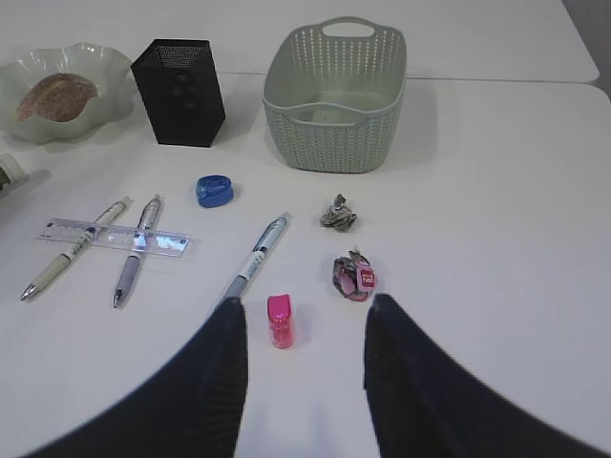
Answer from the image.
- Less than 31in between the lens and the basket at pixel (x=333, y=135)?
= yes
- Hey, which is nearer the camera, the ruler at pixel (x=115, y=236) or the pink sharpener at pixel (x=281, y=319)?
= pink sharpener
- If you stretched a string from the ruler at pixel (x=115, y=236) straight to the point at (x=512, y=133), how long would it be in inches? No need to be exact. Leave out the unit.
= 19
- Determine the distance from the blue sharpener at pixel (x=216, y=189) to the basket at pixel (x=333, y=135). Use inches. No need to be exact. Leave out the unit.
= 6
